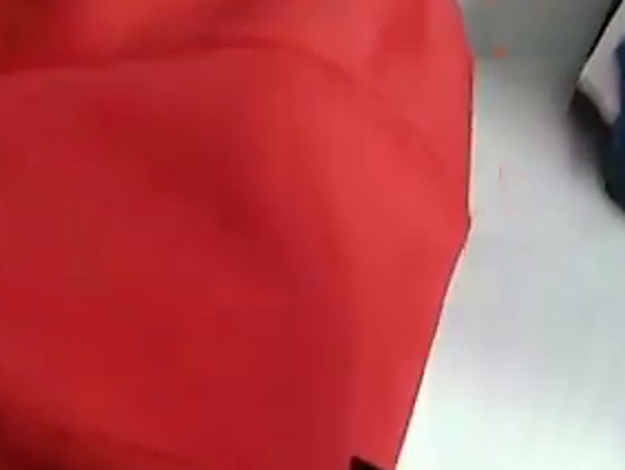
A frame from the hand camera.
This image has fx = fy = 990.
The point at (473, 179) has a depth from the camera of 23.5 cm.
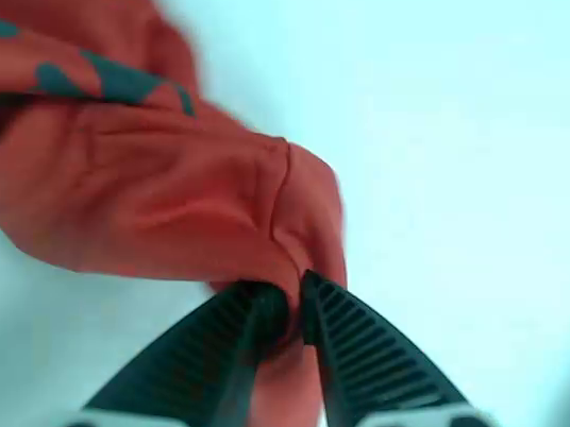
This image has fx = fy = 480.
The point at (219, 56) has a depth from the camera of 19.9 cm.
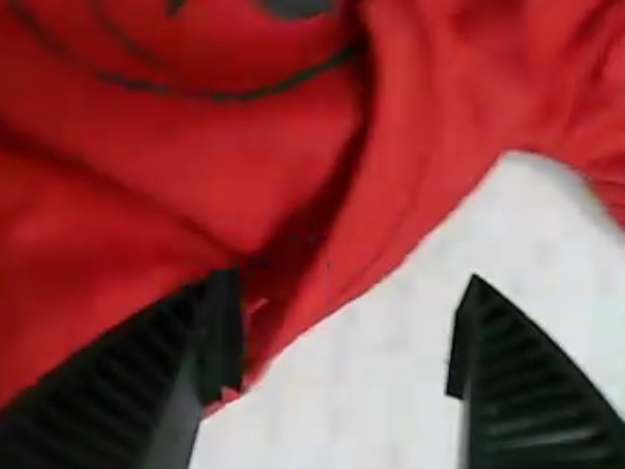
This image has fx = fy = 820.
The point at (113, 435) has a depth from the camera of 9.9 cm.
